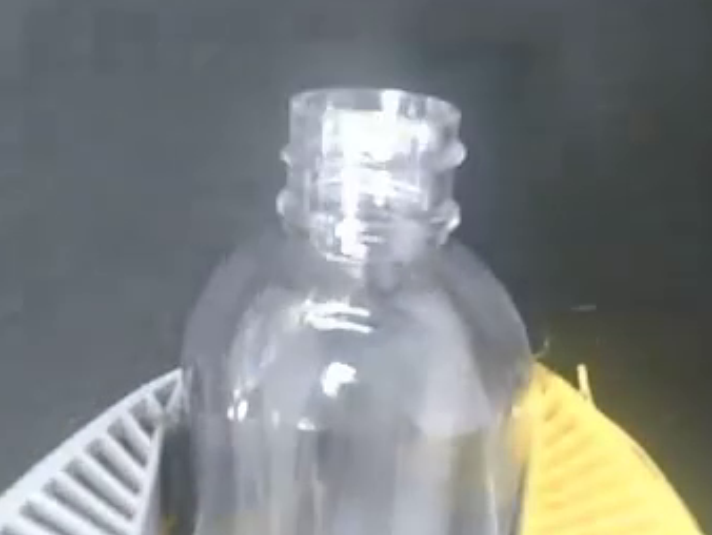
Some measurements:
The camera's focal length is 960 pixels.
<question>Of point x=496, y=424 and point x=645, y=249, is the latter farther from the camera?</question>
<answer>yes</answer>
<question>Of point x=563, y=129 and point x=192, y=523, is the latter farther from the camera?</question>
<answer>no</answer>
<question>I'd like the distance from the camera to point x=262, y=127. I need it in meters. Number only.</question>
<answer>0.128</answer>
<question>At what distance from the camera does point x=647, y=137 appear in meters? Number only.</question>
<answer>0.128</answer>
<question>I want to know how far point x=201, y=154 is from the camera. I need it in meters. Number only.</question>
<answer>0.130</answer>
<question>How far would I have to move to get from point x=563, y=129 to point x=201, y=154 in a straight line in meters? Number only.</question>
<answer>0.049</answer>
